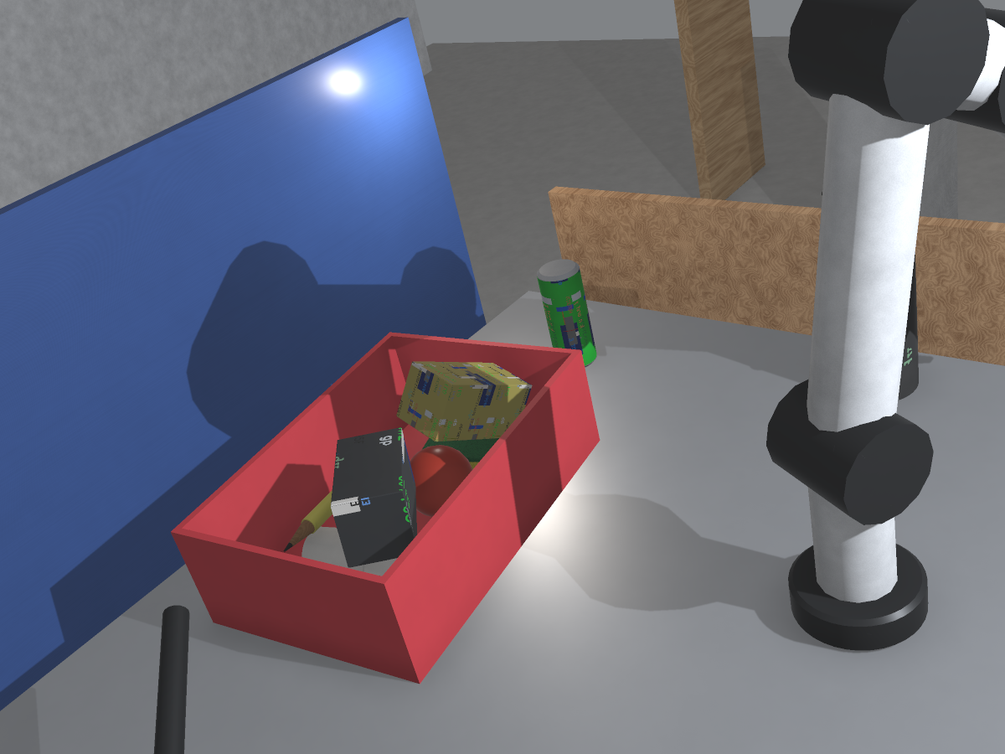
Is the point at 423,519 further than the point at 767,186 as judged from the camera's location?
No

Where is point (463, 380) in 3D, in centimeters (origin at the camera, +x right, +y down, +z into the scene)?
(-4.1, 0.4, 115.0)

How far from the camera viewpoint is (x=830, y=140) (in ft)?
2.487

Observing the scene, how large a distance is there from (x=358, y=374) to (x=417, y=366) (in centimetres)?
13.9

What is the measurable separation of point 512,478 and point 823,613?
0.328m

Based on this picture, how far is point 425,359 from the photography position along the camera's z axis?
4.300ft

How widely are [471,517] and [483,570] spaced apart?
6.2cm

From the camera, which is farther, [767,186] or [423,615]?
[767,186]

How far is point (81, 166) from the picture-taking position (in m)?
4.592

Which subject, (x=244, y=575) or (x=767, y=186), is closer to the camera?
(x=244, y=575)

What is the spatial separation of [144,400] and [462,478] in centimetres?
40.1

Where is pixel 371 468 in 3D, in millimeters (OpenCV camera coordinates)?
(-124, 87, 1049)

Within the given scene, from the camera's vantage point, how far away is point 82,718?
104.6 centimetres

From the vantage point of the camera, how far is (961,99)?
71.8 cm

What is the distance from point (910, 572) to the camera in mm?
927

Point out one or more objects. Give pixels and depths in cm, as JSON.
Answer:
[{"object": "box", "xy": [373, 497], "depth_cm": 100.1}]

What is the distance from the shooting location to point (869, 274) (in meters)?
0.772

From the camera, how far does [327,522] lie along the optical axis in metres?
1.225
